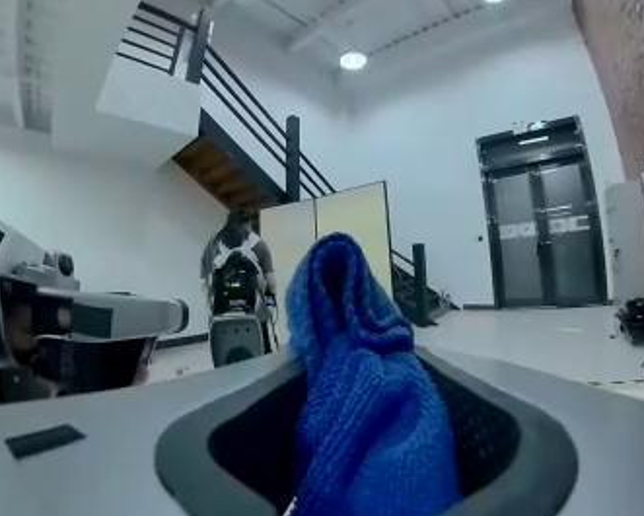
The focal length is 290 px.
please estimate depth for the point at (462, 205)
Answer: 509 centimeters
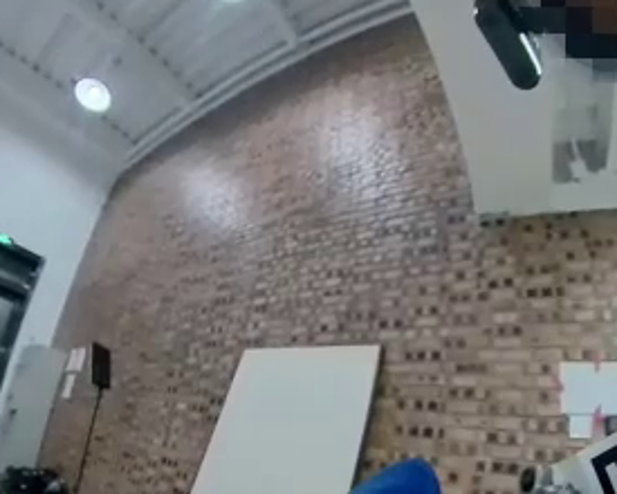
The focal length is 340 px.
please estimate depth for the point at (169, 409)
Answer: 219 centimeters
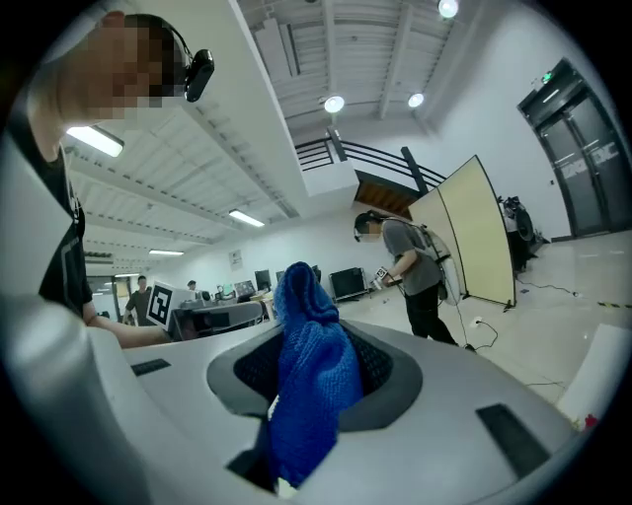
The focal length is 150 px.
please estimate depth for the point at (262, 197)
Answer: 327 centimeters
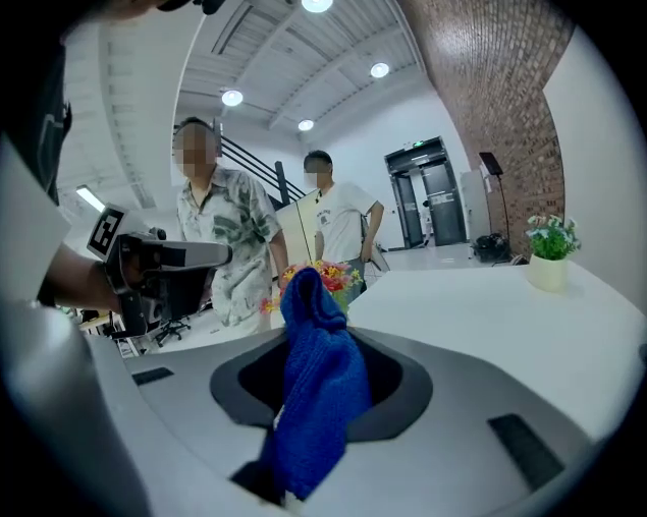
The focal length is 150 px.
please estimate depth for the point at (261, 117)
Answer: 436 centimeters
